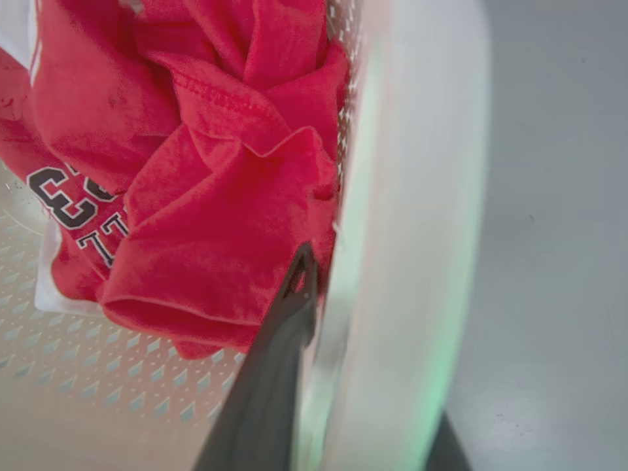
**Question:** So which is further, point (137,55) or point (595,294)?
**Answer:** Point (595,294).

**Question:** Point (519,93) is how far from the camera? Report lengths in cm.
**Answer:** 17.1 cm.

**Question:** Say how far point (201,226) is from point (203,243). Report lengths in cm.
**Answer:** 0.7 cm.

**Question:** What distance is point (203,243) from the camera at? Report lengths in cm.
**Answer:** 13.1 cm.

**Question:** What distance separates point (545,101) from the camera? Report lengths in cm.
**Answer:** 17.0 cm.

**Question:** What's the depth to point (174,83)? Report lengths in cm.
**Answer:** 13.4 cm.

